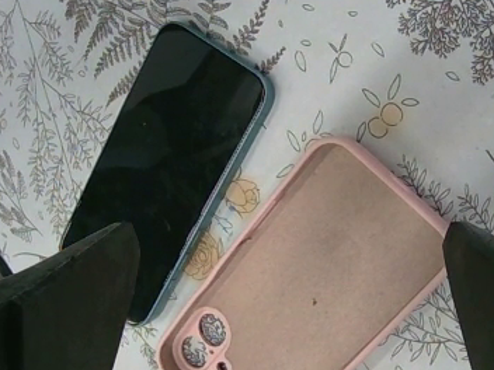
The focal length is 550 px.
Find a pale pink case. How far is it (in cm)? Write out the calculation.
Location: (338, 255)
Edges: (236, 242), (361, 359)
Apparent size = √((361 − 236)² + (359 − 242)²) = 171 px
True size ≈ 7.6 cm
Distance from the camera = focal length × true size / apparent size = 550 × 7.6 / 171 = 24.4 cm
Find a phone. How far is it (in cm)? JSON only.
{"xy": [198, 104], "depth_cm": 25.9}
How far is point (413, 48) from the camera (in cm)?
22.2
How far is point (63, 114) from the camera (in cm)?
31.2
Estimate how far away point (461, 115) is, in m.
0.21
